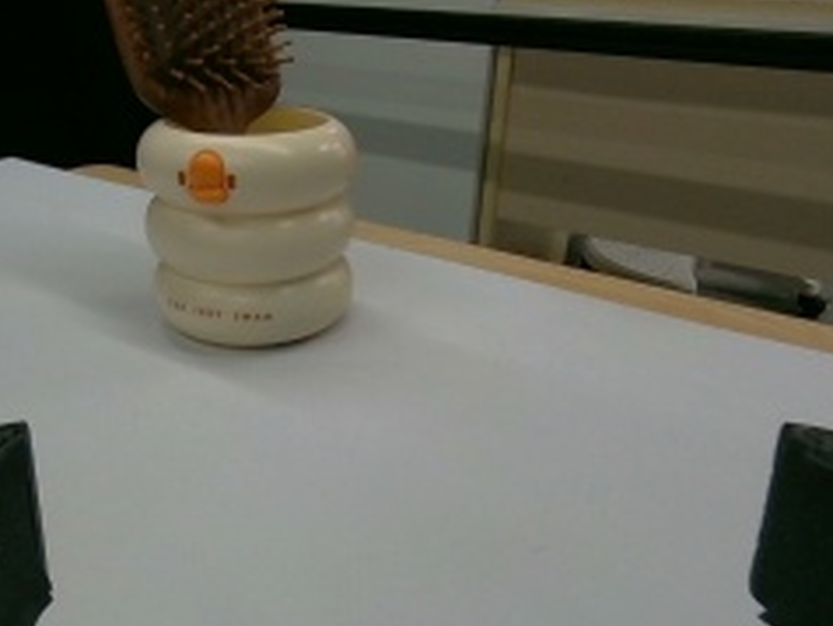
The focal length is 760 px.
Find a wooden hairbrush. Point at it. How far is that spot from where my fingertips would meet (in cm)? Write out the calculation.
Where the fingertips would meet: pixel (387, 446), depth ≈ 11.2 cm
Wooden hairbrush: pixel (197, 29), depth ≈ 34.1 cm
Ahead = object depth − fingertip depth = 34.1 − 11.2 = 22.9 cm
Right of the fingertips ≈ -6.7 cm
Down from the fingertips ≈ -17.4 cm
Straight-line distance = √(ahead² + right² + down²) = √(22.9² + (-6.7)² + (-17.4)²) = 29.5 cm
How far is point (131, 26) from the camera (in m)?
0.335
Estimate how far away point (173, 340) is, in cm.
37.8
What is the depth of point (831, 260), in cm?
125.9
